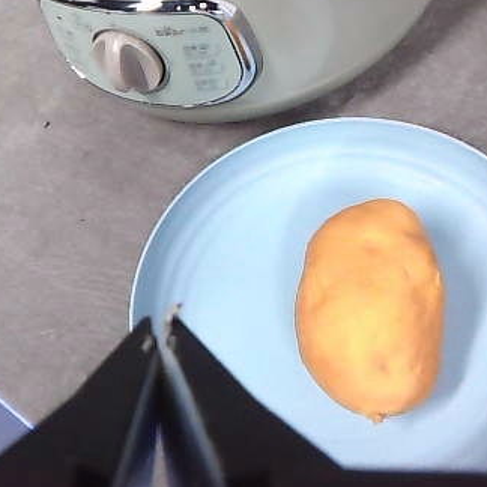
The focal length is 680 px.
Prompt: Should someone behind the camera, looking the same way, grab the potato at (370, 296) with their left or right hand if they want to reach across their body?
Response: Left

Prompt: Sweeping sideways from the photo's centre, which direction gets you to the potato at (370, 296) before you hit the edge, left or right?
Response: Right

